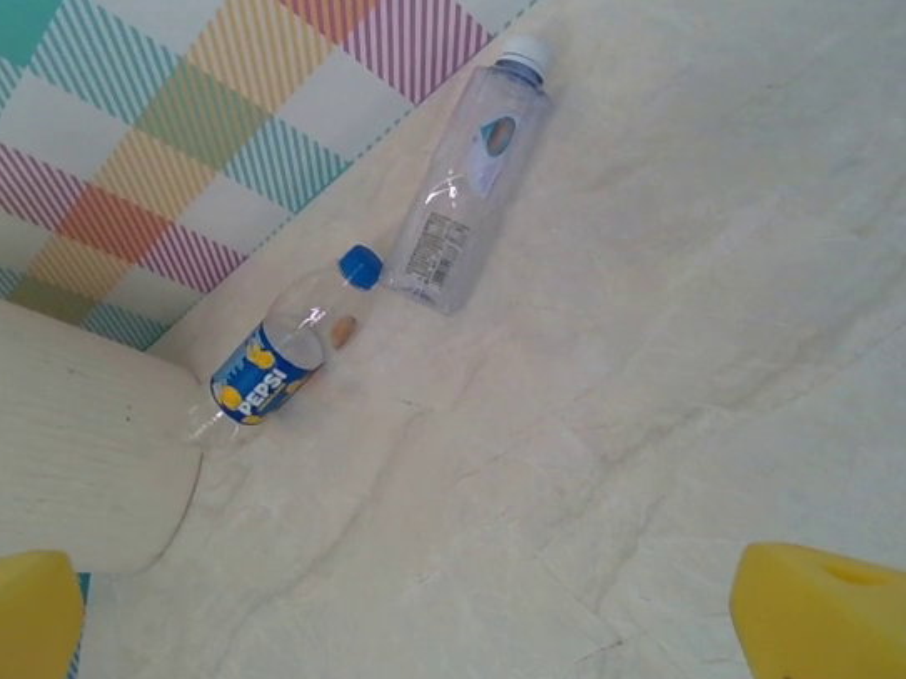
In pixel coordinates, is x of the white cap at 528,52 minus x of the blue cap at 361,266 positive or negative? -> positive
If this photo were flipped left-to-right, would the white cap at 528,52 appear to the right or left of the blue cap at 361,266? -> left
